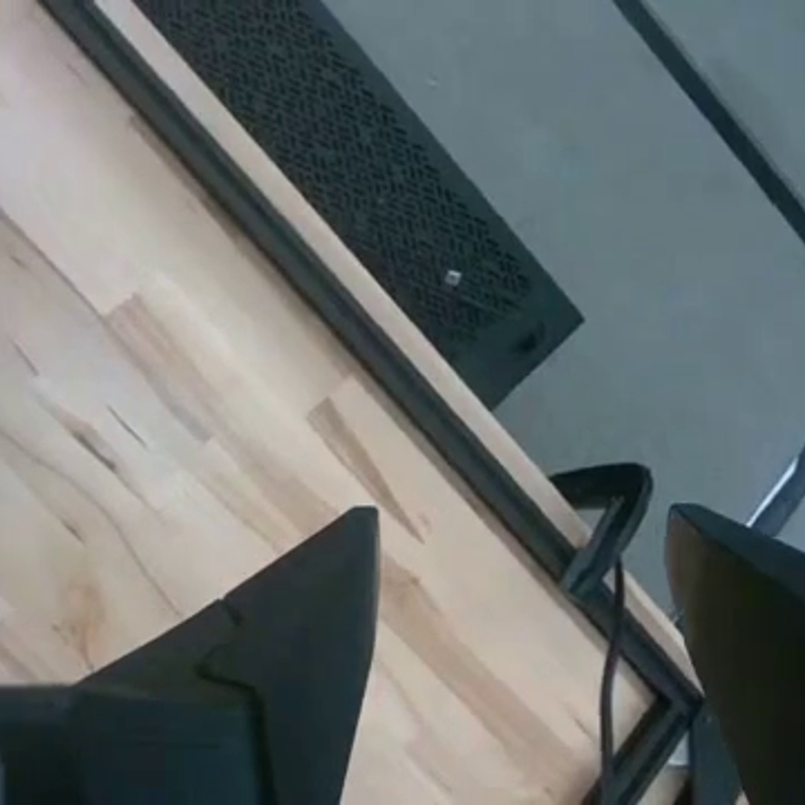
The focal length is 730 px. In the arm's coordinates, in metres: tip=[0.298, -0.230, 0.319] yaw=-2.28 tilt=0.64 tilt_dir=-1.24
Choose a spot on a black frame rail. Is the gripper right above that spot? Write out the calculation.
Black frame rail: at (642, 752)
Going straight down, the gripper lands at: (266, 535)
Error right in the image ~ 0.243 m
Error up in the image ~ -0.138 m
Image right, in the arm's axes = (cos(yaw), sin(yaw)) = (cos(-2.28), sin(-2.28)) = (-0.651, -0.759)
Image up, in the arm's axes = (-sin(yaw), cos(yaw)) = (0.759, -0.651)
Move = error right * image right + error up * image up = 0.243 * (-0.651, -0.759) + (-0.138) * (0.759, -0.651) = (-0.263, -0.095) m
Target = tip + move = (0.298, -0.230) + (-0.263, -0.095) = (0.035, -0.325) m
Length of the move = sqrt((-0.263)**2 + (-0.095)**2) = 0.280 m
Lined up (within 0.02 m)? 0.280 >= 0.02, so no
